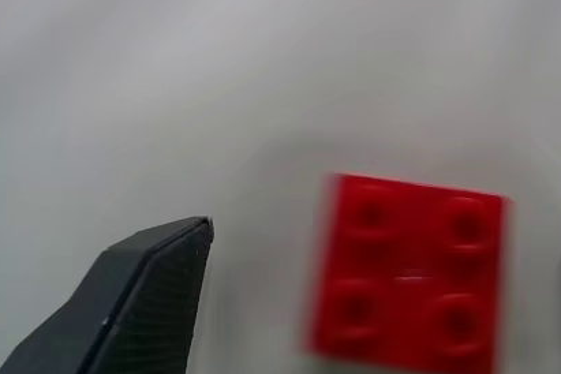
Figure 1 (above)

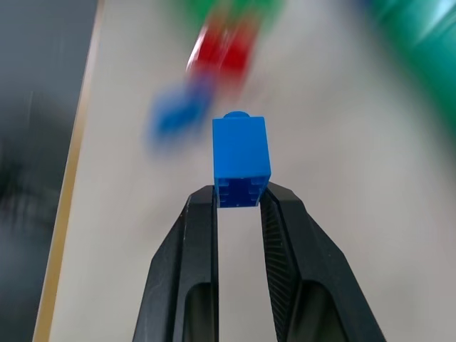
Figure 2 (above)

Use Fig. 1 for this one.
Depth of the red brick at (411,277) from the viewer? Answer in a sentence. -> The red brick at (411,277) lies at roughly 9.2 centimetres from the camera.
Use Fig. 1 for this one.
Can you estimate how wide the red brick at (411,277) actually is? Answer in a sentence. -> Width-wise, the red brick at (411,277) comes in at 3.1 centimetres.
